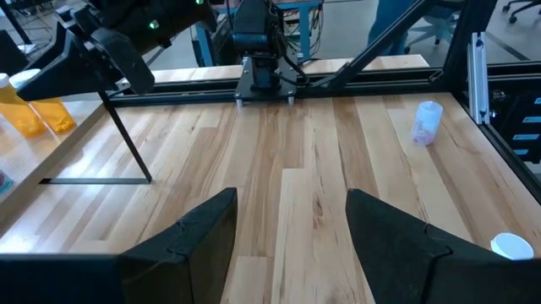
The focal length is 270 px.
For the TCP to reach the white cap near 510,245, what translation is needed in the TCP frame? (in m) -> Right: 0.194 m, then down: 0.098 m, then forward: 0.097 m.
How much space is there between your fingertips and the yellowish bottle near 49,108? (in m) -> 0.298 m.
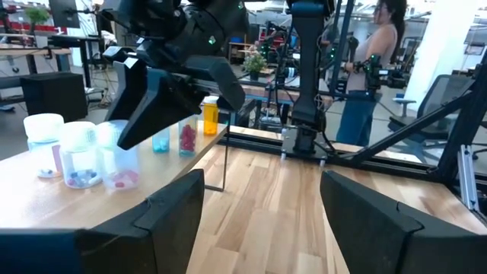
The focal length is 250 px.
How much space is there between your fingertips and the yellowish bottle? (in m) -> 0.306 m.
